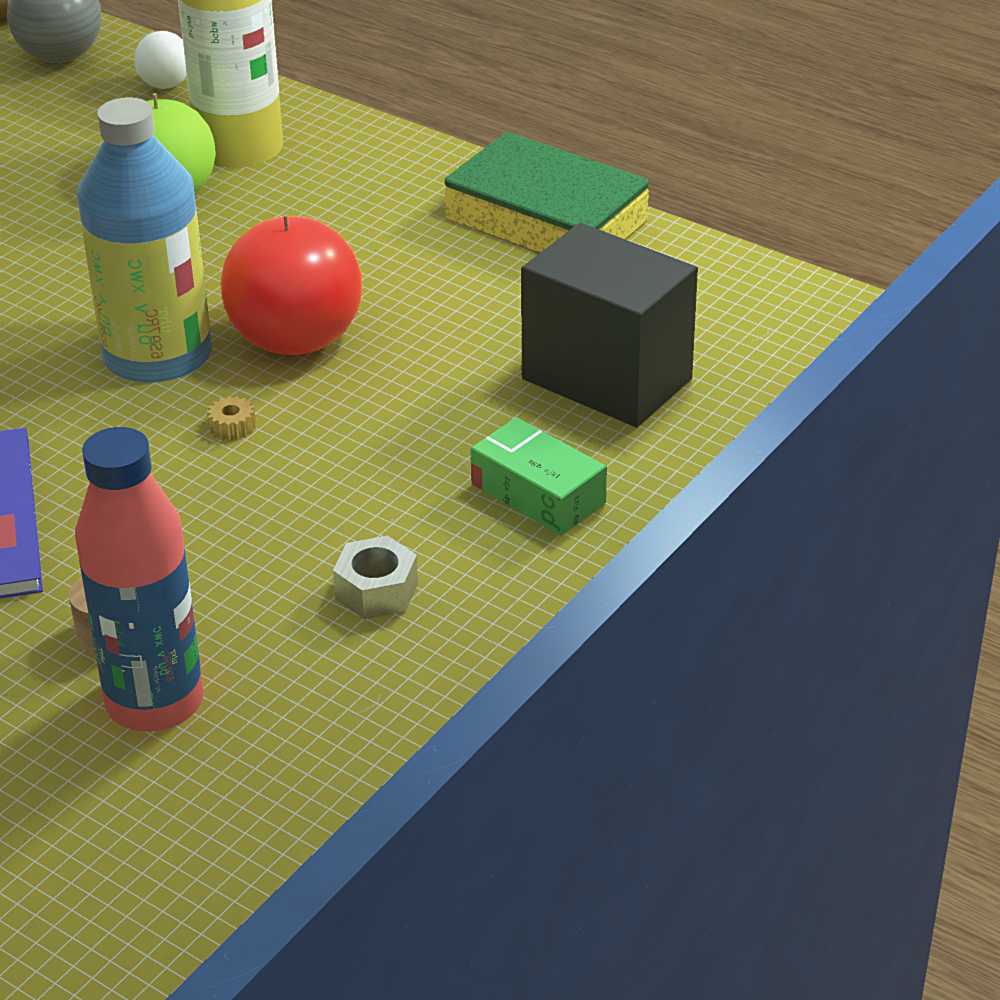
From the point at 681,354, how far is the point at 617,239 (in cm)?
7.6

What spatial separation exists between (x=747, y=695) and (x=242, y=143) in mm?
562

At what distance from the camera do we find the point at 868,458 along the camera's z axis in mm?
1185

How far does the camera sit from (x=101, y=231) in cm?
125.9

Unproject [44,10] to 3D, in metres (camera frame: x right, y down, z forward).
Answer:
(-0.320, -0.344, 1.575)

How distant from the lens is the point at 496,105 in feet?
10.494

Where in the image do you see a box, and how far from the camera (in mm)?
(538, 475), 1206 mm

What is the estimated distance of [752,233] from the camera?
293.1cm

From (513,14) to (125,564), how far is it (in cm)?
251.1

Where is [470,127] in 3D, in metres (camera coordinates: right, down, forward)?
(-0.041, -0.523, 3.152)

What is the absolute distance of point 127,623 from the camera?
3.453ft

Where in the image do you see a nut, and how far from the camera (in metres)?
[375,564], 1.179 metres

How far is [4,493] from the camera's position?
1226mm

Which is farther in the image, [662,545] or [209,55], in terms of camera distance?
[209,55]

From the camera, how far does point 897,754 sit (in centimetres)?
144.0

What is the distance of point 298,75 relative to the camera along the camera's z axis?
327.4 cm

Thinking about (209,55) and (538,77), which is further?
(538,77)

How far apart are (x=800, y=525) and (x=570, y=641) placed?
21.4 cm

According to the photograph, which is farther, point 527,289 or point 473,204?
point 473,204
